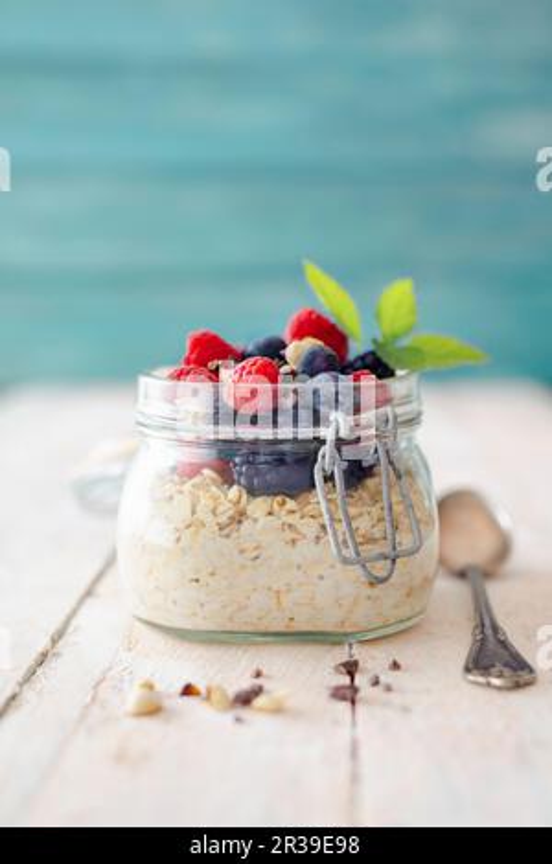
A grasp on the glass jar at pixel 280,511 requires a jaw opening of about 10 centimeters.
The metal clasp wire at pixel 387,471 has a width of 3 centimeters.
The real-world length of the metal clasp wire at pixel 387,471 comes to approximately 5 centimeters.
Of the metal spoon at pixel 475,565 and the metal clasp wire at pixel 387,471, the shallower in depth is the metal clasp wire.
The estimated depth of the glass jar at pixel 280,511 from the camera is 52 centimeters.
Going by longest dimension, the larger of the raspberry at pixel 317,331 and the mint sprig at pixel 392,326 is the mint sprig.
